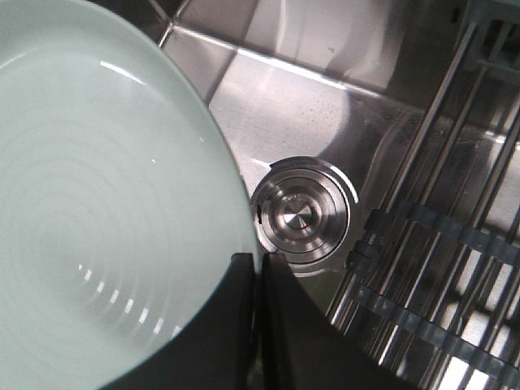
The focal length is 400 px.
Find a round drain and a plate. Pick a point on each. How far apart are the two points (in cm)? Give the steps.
Round drain: at (304, 199), depth ~ 46.2 cm
Plate: at (125, 219), depth ~ 16.2 cm
Difference in the image plane ~ 10.6 cm
Depth difference = 46.2 - 16.2 = 30.0 cm
Distance = sqrt(difference in the image plane**2 + depth difference**2) = sqrt(10.6**2 + 30.0**2) = 31.8 cm
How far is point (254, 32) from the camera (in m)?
0.452
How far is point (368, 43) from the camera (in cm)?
38.8
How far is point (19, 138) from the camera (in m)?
0.173
